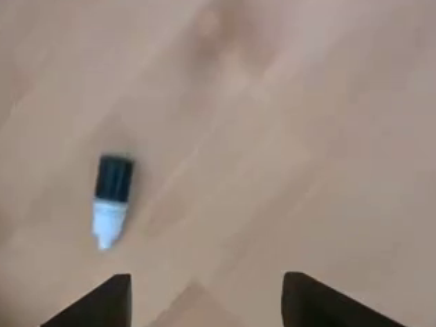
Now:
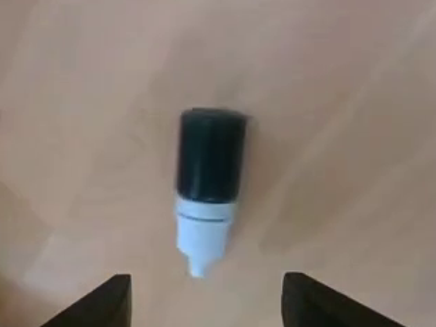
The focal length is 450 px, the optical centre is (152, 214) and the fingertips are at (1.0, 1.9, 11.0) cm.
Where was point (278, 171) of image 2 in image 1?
[151, 192]
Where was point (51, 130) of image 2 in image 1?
[27, 159]
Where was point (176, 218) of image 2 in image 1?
[93, 214]
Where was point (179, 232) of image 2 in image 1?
[94, 222]
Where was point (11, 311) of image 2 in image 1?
out of view
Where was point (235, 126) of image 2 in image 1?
[129, 165]
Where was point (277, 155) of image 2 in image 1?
[150, 183]
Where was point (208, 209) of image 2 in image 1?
[110, 207]
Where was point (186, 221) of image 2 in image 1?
[99, 215]
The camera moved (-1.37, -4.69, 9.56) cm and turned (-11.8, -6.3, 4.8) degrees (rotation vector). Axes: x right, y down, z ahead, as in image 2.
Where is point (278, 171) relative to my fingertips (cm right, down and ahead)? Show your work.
Same point in image 1: (151, 192)
Lens distortion: small
With the camera's turn undone = (151, 192) rotated by (11.8, 6.3, -4.8) degrees = (196, 94)
Shift in x = 196 - 278 = -82 px
Pixels from centre = 196 - 152 = 44 px
Depth = (focal length * move right - pixels from centre * move ahead) / shift = (450 * (-1.37) - 44 * 9.56) / (-82) = (-616.5 - 420.64) / (-82) = -1037.14 / (-82) = 12.6 cm
Right of the camera = (x - centre x) * depth / focal length = (278 - 152) * 12.6 / 450 = 3.5 cm
Down from the camera = (y - centre y) * depth / focal length = (171 - 214) * 12.6 / 450 = -1.2 cm
From the fingertips = (right, down, depth) - fingertips = (3.5, -1.2, 12.6) - (1.0, 1.9, 11.0) = (2.5, -3.1, 1.6) cm
Would the fingertips close on that exact spot? no
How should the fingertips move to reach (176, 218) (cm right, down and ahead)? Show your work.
Same point in image 1: (93, 214)
Lens distortion: small
With the camera's turn undone = (93, 214) rotated by (11.8, 6.3, -4.8) degrees = (139, 123)
Shift in y = 123 - 218 = -95 px
Pixels from centre = 123 - 214 = -91 px
Depth = (focal length * move down - pixels from centre * move ahead) / shift = (450 * (-4.69) - (-91) * 9.56) / (-95) = (-2110.5 - (-869.96)) / (-95) = -1240.54 / (-95) = 13.1 cm
Right of the camera = (x - centre x) * depth / focal length = (176 - 152) * 13.1 / 450 = 0.7 cm
Down from the camera = (y - centre y) * depth / focal length = (218 - 214) * 13.1 / 450 = 0.1 cm
From the fingertips = (right, down, depth) - fingertips = (0.7, 0.1, 13.1) - (1.0, 1.9, 11.0) = (-0.3, -1.8, 2.1) cm
Would the fingertips close on that exact spot? no
